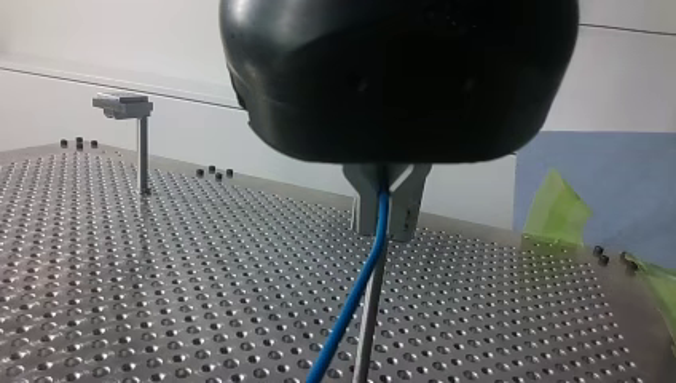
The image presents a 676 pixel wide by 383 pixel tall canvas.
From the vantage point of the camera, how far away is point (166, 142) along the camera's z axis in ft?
4.16

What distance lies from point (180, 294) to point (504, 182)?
0.81 meters

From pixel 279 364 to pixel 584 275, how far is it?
0.35 meters

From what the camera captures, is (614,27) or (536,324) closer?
(536,324)

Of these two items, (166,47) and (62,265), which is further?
(166,47)

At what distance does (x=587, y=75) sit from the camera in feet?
3.55

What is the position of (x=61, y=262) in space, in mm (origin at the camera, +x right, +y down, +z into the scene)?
(-228, 45, 393)

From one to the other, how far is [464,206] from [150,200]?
0.70 metres

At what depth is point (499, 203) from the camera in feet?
3.41

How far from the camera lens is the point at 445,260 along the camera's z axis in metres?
0.49

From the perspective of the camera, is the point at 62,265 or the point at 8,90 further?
the point at 8,90

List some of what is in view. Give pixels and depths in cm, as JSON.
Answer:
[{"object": "thin post", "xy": [364, 351], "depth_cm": 26.2}, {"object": "clip-topped post", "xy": [142, 144], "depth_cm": 56.1}]

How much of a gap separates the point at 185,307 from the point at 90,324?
0.06m

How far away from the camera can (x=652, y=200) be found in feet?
2.52

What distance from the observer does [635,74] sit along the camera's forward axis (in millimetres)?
1050

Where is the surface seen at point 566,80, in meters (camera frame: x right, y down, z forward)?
(0.504, -0.285, 1.099)

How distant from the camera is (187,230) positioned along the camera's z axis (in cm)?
48.7

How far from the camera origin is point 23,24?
5.340ft
